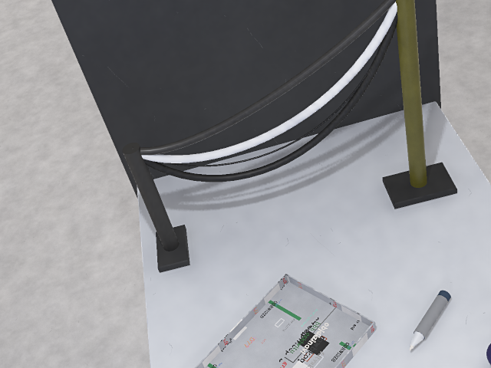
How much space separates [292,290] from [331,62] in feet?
1.51

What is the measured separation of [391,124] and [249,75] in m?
0.31

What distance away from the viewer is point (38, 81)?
3.70 meters

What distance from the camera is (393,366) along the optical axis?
3.473ft

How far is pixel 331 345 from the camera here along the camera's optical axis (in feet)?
3.63

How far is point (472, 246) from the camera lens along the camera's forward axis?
3.906ft

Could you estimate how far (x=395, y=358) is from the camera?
1.07m

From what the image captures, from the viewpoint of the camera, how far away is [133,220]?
9.045 ft

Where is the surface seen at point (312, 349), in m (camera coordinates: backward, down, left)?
(-1.107, 0.252, -0.102)

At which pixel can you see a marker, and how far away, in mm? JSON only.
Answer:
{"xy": [430, 317], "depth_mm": 1085}

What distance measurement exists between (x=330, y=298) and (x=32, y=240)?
1905 millimetres

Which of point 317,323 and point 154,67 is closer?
point 317,323

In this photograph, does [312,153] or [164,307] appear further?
[312,153]

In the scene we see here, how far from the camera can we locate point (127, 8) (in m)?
1.25

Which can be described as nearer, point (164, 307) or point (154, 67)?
point (164, 307)

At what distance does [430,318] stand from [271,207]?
392 mm

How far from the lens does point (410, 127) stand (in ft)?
3.96

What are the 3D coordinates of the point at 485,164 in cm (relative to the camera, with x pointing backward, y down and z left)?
(-257.2, -6.9, -84.9)
